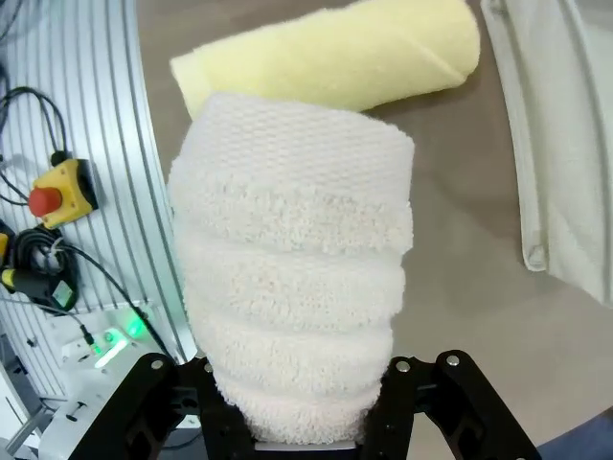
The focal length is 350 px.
**Question:** How much deeper does the surface at (x=90, y=407) sit in the image than the surface at (x=450, y=76) in cm? Reply in plain English.
**Answer:** That's about 11.6 centimetres.

**Question:** Need to know how much deeper the surface at (x=162, y=189) is than the surface at (x=245, y=157). Use cm. Reply in plain English.
**Answer:** About 36.3 centimetres.

**Question:** Which of the two, the surface at (x=582, y=124) or the surface at (x=293, y=421), is further from the camera? Reply in plain English.
**Answer:** The surface at (x=582, y=124), by depth.

**Question:** So how far is the surface at (x=260, y=359) from the surface at (x=90, y=407) in cm? Reply in plain English.
**Answer:** Straight line: 39.8 centimetres.

**Question:** how far is the surface at (x=450, y=76) from the surface at (x=245, y=157) in real life
Use cm. Reply in plain English.
**Answer:** It comes to 20.9 centimetres.

**Question:** Give the 3D distance separating the surface at (x=582, y=124) and the surface at (x=293, y=421). Use cm. Reply in plain English.
**Answer:** ~24.4 centimetres

